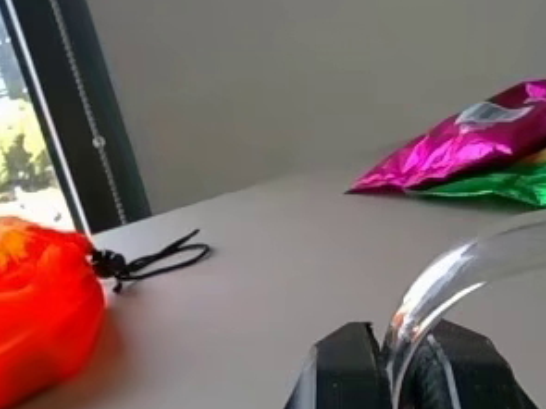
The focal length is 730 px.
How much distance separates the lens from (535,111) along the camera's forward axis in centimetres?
39.8

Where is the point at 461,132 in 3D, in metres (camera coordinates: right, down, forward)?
(0.108, -0.040, 0.415)

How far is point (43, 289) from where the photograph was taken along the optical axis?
29.5 centimetres

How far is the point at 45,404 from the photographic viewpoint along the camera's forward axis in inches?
11.65

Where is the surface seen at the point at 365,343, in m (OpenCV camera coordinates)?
(0.011, 0.016, 0.083)

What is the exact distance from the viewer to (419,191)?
433 millimetres

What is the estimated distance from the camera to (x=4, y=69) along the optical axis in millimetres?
1080

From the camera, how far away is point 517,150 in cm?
38.2

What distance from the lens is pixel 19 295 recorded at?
290 mm

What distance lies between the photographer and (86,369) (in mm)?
320

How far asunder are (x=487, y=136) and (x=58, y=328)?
0.242 meters

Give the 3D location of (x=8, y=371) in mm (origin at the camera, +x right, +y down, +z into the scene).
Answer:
(-100, 64, 276)

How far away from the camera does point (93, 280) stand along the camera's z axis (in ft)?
1.052
